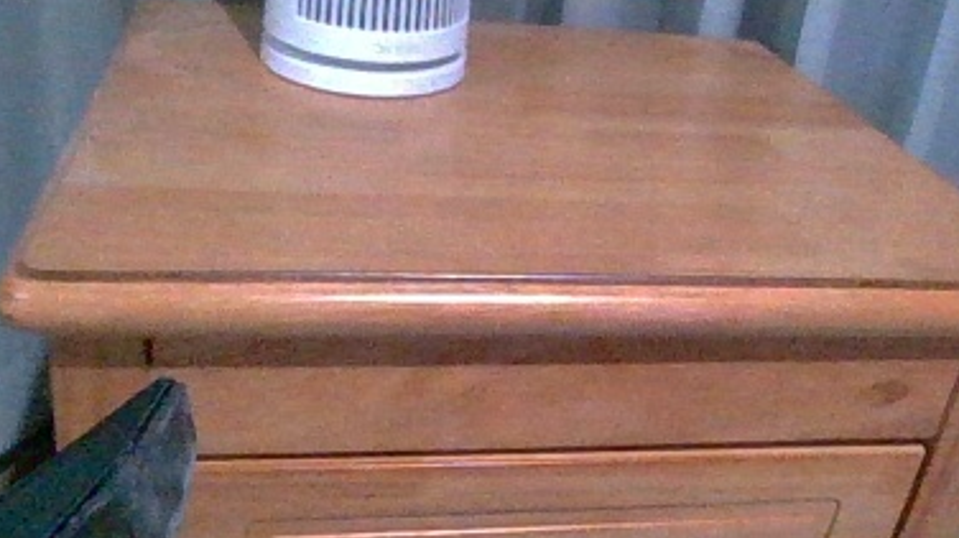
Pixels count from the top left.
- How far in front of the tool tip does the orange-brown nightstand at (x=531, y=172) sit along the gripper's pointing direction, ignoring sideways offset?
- The orange-brown nightstand at (x=531, y=172): 37.5cm.
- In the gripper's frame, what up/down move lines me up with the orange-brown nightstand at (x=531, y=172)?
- It's 16.9cm down.
